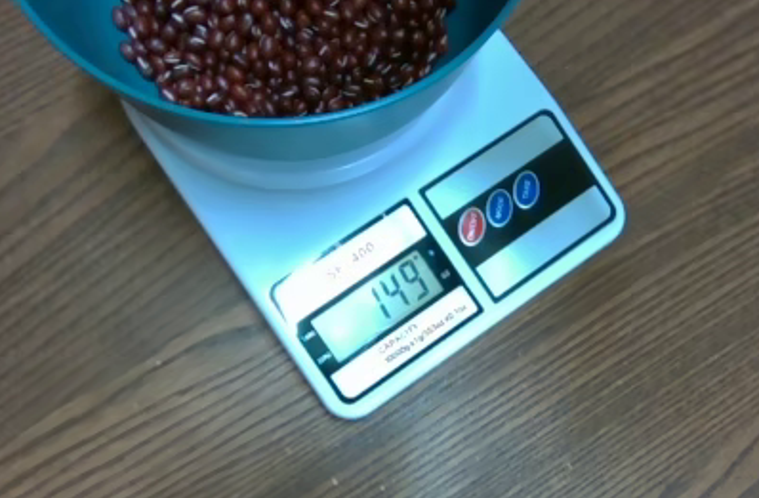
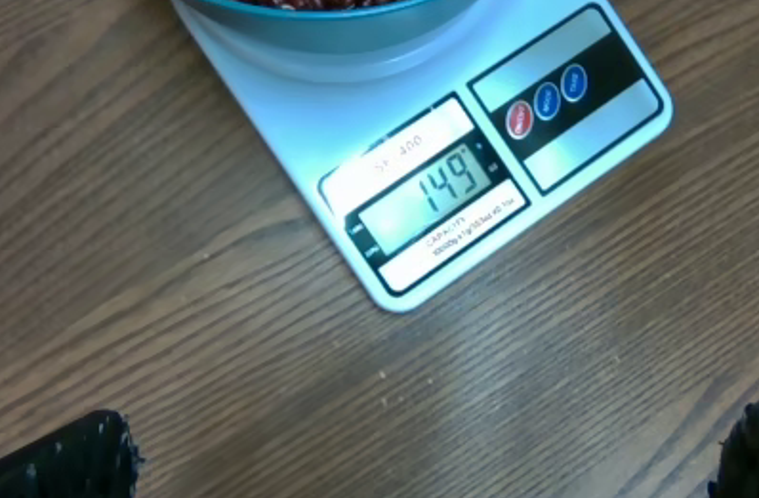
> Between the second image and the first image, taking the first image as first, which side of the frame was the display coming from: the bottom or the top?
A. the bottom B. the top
A
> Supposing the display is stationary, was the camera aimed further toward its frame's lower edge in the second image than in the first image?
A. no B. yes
B
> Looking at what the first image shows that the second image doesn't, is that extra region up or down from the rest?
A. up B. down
A
